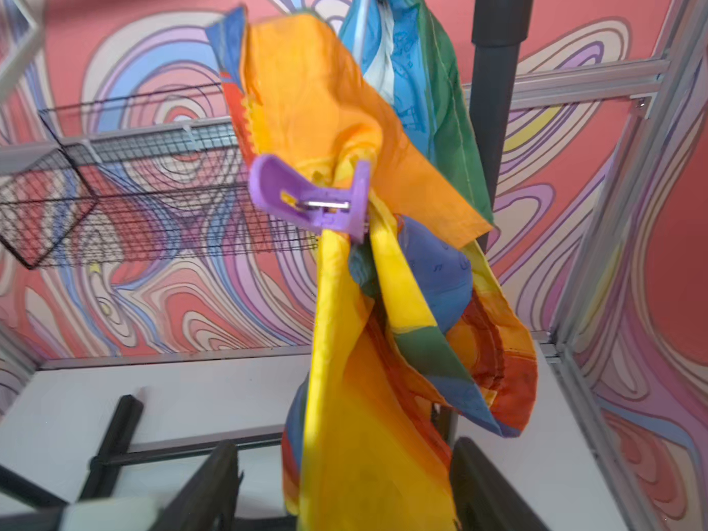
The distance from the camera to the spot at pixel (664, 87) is 41.3 cm.
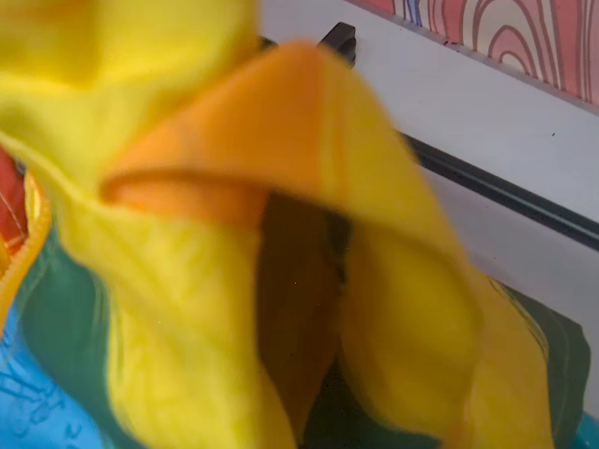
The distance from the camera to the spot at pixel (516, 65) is 63.5 cm.
